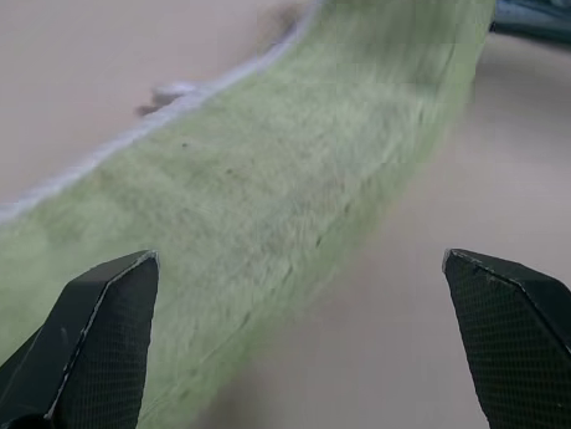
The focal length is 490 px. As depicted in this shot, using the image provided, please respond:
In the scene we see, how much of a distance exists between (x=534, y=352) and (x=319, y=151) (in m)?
0.143

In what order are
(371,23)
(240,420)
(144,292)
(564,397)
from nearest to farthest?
(564,397)
(144,292)
(240,420)
(371,23)

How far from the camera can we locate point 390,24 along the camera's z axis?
0.849ft

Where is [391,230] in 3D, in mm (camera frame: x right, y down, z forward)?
(39, 6, 185)

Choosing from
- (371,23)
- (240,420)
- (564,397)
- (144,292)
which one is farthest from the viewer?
(371,23)

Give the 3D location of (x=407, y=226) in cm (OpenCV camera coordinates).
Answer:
(4.6, 0.5, 18.7)

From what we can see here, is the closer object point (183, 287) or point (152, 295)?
point (152, 295)

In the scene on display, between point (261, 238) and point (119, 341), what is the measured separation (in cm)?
9.3

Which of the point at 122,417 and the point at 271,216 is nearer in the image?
the point at 122,417

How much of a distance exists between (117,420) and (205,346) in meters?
0.067

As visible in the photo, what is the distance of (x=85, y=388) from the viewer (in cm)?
6.2

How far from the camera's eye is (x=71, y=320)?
0.067m

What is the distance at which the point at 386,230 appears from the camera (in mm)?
184

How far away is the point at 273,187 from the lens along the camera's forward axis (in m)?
0.186

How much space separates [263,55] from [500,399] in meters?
0.235

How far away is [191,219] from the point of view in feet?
0.552

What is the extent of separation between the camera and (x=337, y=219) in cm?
18.2

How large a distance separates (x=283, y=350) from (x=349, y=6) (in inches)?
7.99

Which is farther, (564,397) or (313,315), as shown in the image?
(313,315)

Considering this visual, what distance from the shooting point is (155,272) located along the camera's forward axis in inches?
3.98

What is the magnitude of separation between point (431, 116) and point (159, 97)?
0.132 m

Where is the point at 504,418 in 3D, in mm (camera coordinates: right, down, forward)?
(36, 34, 81)

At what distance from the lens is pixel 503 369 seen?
0.082m
